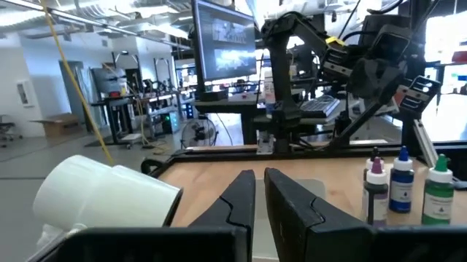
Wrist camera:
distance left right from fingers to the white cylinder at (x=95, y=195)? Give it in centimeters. left: 17.5 cm
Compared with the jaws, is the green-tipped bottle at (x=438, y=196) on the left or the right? right
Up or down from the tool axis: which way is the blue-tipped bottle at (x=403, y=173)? down
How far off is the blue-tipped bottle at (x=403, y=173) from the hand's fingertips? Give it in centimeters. 40.9 cm
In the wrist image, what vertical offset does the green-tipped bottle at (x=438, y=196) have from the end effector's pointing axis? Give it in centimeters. down: 15.6 cm
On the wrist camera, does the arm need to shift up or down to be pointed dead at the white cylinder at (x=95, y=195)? down
